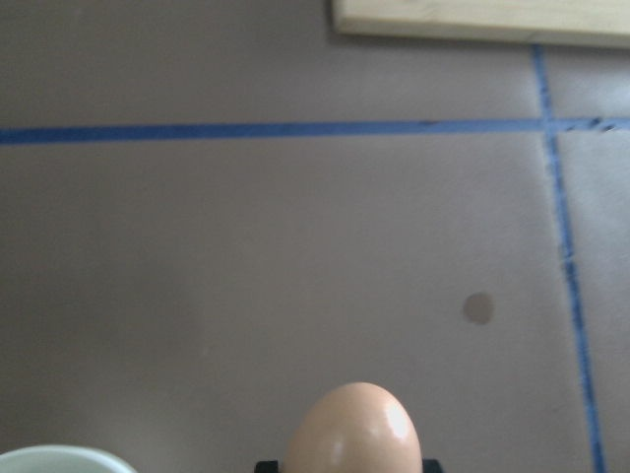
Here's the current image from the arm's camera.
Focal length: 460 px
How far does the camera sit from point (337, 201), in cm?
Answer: 30.2
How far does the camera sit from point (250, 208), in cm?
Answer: 29.0
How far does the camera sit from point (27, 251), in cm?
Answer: 26.1
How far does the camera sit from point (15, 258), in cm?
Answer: 25.9
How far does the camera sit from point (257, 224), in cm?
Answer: 29.0
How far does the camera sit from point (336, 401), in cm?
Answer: 16.1
